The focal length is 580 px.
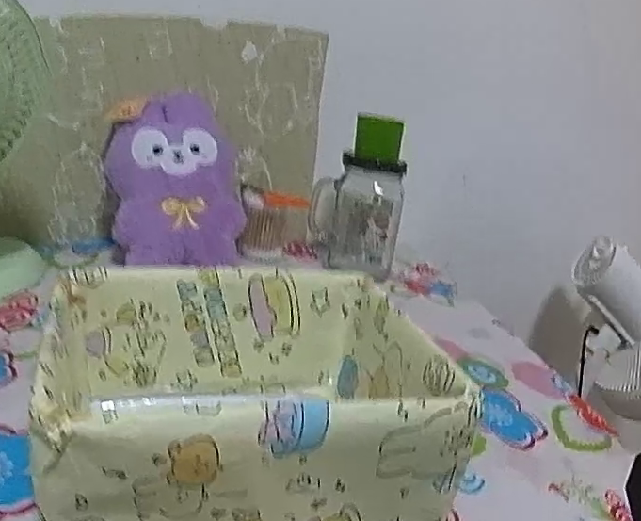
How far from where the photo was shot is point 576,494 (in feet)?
1.156

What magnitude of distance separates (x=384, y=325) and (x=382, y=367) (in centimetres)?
2.5

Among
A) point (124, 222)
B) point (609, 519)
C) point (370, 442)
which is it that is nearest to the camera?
point (370, 442)

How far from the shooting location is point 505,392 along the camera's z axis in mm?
474

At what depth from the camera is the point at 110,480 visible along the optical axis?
192 mm

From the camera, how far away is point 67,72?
605 mm

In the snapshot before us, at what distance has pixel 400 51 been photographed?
73.4 centimetres

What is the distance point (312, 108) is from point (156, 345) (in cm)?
46.4

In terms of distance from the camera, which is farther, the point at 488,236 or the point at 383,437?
the point at 488,236

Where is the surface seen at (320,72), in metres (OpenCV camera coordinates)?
(0.010, -0.240, 0.710)

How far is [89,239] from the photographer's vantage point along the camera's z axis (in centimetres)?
67.2

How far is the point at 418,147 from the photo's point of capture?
2.580 feet

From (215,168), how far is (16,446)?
37.9 centimetres

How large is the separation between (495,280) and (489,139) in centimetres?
22.3

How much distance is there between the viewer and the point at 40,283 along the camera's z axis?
1.777 feet

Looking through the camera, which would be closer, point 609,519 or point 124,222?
point 609,519

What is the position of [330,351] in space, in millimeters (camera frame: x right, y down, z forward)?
(7, 60, 380)

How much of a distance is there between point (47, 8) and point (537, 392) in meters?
0.638

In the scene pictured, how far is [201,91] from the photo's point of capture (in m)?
0.669

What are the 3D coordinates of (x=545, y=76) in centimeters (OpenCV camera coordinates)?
(34.8, -29.9, 81.6)

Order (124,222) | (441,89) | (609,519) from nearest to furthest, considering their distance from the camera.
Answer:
1. (609,519)
2. (124,222)
3. (441,89)

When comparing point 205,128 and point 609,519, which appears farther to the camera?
point 205,128

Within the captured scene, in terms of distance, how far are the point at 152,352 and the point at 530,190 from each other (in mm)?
708
